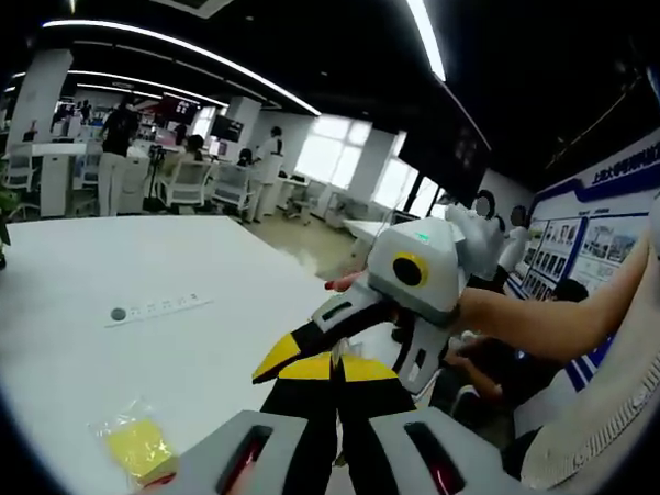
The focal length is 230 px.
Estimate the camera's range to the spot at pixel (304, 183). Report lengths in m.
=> 4.85 metres
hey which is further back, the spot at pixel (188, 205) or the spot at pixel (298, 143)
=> The spot at pixel (298, 143)
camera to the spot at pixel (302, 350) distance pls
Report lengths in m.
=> 0.16 metres
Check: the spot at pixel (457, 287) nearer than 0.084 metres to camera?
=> No
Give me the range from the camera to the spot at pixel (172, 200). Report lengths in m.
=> 2.12 metres
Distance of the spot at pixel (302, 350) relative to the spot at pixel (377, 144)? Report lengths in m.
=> 5.45 metres
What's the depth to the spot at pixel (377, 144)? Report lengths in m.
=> 4.91 metres
